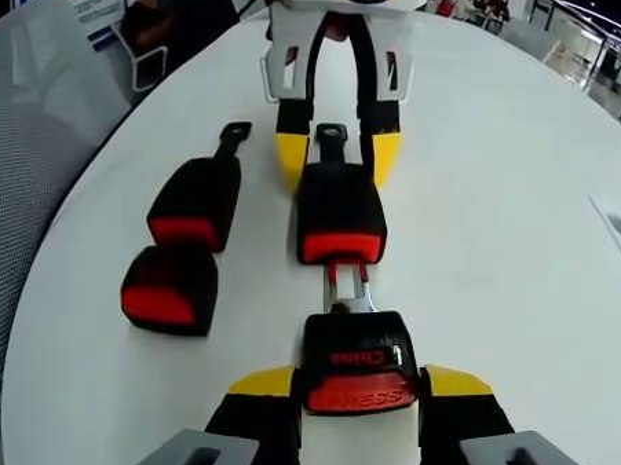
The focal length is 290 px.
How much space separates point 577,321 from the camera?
14.0 centimetres

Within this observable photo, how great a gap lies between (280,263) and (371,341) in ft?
0.260

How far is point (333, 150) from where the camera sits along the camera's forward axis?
23.4 cm

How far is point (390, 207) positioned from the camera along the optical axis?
0.210 m

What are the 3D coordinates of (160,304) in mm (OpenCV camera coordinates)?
(-77, 35, 131)

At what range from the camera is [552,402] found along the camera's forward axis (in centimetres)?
10.7

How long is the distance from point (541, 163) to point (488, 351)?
0.278 metres

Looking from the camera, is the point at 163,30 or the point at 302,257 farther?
the point at 163,30

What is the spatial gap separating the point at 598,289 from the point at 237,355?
286 millimetres

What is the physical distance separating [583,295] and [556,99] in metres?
0.591

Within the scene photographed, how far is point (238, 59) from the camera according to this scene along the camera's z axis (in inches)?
18.03

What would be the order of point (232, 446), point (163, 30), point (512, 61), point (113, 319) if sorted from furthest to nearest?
point (163, 30)
point (512, 61)
point (113, 319)
point (232, 446)

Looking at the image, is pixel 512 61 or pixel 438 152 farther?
pixel 512 61

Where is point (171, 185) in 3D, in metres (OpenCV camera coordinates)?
(-0.095, -0.032, 0.180)

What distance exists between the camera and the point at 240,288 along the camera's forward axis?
0.166m

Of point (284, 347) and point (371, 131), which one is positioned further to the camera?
point (371, 131)

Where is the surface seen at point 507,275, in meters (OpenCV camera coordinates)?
(0.137, 0.030, 0.169)

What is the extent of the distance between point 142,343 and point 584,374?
287 mm

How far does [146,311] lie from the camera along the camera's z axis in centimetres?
13.1

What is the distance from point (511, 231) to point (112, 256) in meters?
0.311

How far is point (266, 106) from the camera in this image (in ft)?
1.042

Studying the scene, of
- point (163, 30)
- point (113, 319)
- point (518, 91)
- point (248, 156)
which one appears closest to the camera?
point (113, 319)

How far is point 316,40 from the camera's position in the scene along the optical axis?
15.1 cm
